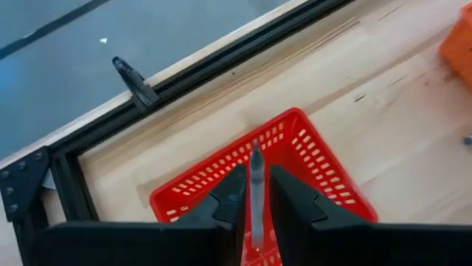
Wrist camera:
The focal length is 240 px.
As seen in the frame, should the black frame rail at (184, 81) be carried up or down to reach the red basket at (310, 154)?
down

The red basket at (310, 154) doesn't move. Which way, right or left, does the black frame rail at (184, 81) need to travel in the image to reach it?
right

